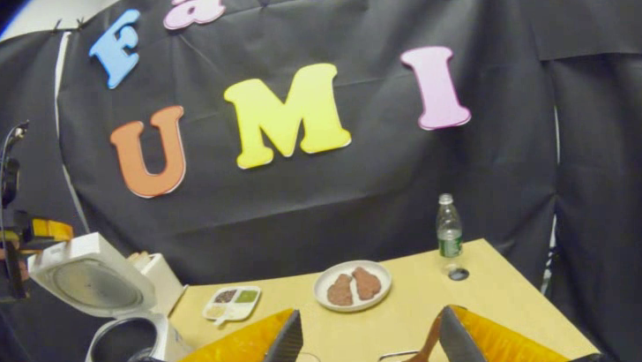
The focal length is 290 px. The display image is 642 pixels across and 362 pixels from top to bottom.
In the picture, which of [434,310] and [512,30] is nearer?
[434,310]

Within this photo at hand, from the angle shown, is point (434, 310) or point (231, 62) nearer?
point (434, 310)

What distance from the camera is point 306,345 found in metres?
0.499

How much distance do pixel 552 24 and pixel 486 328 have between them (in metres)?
1.150

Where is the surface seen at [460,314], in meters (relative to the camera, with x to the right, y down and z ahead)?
(0.066, 0.074, 0.111)

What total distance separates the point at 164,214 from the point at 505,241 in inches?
48.69

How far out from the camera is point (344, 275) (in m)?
0.734

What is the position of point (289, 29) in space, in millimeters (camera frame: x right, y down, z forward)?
(-128, -576, 826)

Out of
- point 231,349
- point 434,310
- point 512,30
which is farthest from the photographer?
point 512,30

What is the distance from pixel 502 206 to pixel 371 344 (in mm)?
719

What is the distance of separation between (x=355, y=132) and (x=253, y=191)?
38.0 cm

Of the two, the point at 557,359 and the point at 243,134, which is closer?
the point at 557,359

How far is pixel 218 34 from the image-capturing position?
2.677 ft

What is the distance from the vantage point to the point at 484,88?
812 millimetres

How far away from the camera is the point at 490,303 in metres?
0.467

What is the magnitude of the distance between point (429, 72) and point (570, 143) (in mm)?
573

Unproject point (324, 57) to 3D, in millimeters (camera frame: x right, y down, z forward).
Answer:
(-5, -452, 842)

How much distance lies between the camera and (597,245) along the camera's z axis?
1.911 ft

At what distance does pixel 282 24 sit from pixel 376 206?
0.764 metres

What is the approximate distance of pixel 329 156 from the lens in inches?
34.23

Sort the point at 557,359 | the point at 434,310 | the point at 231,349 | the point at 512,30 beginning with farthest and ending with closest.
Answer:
the point at 512,30, the point at 434,310, the point at 231,349, the point at 557,359

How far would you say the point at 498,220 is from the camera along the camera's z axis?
85.5cm

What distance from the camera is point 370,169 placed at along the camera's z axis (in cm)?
85.5
